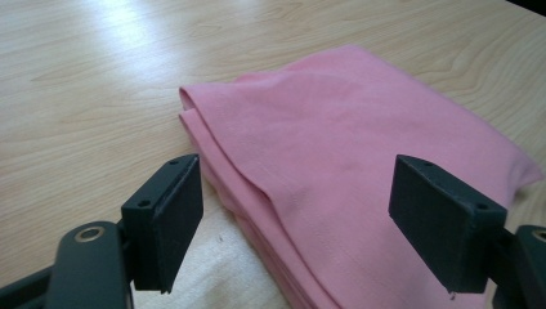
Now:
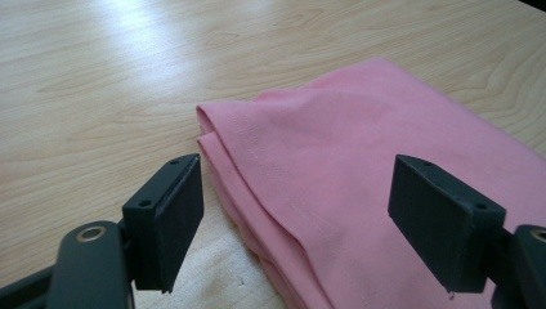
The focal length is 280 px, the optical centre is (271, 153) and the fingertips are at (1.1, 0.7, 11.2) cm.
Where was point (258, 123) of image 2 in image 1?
[235, 100]
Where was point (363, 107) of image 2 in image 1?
[333, 86]
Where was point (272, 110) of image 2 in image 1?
[248, 89]
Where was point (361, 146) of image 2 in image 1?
[329, 119]
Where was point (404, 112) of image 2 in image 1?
[370, 90]
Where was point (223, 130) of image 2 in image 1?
[202, 106]
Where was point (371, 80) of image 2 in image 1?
[342, 63]
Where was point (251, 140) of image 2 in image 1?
[228, 115]
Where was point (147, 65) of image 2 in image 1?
[135, 55]
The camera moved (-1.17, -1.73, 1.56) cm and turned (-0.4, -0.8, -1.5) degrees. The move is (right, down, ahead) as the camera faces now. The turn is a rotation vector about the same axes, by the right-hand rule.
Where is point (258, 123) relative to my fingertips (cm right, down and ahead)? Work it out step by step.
Match in image 1: (235, 100)
Lens distortion: small
Without the rotation = (235, 100) rotated by (0.4, 0.8, 1.5) degrees = (240, 97)
Disparity in y = 97 − 123 = -26 px
Pixels from centre = 97 − 153 = -56 px
Depth = (focal length × move down − pixels from centre × move ahead) / disparity = (280 × (-1.73) − (-56) × 1.56) / (-26) = (-484.4 − (-87.36)) / (-26) = -397.04 / (-26) = 15.3 cm
Right of the camera = (x − centre x) × depth / focal length = (258 − 271) × 15.3 / 280 = -0.7 cm
Down from the camera = (y − centre y) × depth / focal length = (123 − 153) × 15.3 / 280 = -1.6 cm
Offset = (right, down, depth) − fingertips = (-0.7, -1.6, 15.3) − (1.1, 0.7, 11.2) = (-1.8, -2.3, 4.1) cm
Would the fingertips close on that exact spot? no
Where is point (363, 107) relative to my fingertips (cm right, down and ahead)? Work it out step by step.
Match in image 1: (333, 86)
Lens distortion: small
Without the rotation = (333, 86) rotated by (0.4, 0.8, 1.5) degrees = (339, 85)
Disparity in x = 339 − 363 = -24 px
Pixels from centre = 339 − 271 = 68 px
Depth = (focal length × move right − pixels from centre × move ahead) / disparity = (280 × (-1.17) − 68 × 1.56) / (-24) = (-327.6 − 106.08) / (-24) = -433.68 / (-24) = 18.1 cm
Right of the camera = (x − centre x) × depth / focal length = (363 − 271) × 18.1 / 280 = 5.9 cm
Down from the camera = (y − centre y) × depth / focal length = (107 − 153) × 18.1 / 280 = -3.0 cm
Offset = (right, down, depth) − fingertips = (5.9, -3.0, 18.1) − (1.1, 0.7, 11.2) = (4.8, -3.7, 6.9) cm
Would the fingertips close on that exact spot? no
